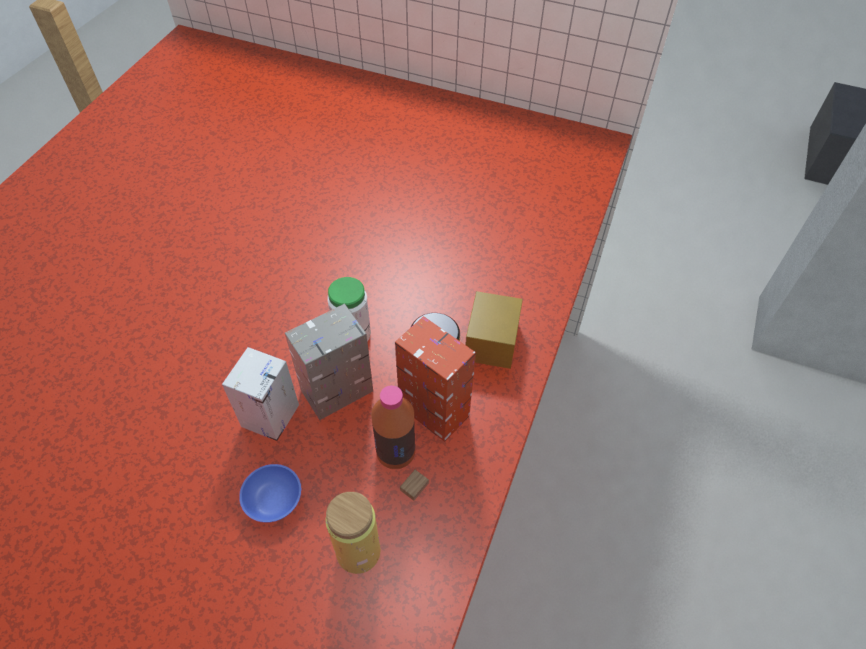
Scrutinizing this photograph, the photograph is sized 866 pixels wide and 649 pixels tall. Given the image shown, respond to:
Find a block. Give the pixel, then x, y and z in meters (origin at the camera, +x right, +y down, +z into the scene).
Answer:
(414, 484), at (-0.027, 0.236, 1.022)

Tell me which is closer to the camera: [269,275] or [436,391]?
[436,391]

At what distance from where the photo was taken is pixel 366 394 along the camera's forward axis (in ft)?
3.70

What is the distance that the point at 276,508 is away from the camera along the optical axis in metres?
1.01

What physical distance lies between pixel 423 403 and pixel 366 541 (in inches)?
9.31

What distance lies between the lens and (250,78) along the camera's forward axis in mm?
1635

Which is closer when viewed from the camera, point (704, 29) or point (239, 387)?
point (239, 387)

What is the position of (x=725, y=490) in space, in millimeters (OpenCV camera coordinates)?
(772, 439, 1839)

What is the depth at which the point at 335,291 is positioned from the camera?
3.604 ft

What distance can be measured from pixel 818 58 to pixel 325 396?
9.704ft

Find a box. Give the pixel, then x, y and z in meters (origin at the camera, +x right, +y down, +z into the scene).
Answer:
(493, 329), at (0.098, 0.008, 1.122)

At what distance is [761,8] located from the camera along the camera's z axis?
3.25 metres

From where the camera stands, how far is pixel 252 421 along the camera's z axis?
1.05 meters

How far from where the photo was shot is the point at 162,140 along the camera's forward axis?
1.50 m

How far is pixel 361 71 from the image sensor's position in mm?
1656

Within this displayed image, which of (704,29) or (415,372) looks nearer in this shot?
(415,372)

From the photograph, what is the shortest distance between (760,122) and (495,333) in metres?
2.18

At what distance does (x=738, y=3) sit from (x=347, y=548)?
11.072 feet

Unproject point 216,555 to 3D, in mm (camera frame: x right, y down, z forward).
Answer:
(-302, 323, 974)
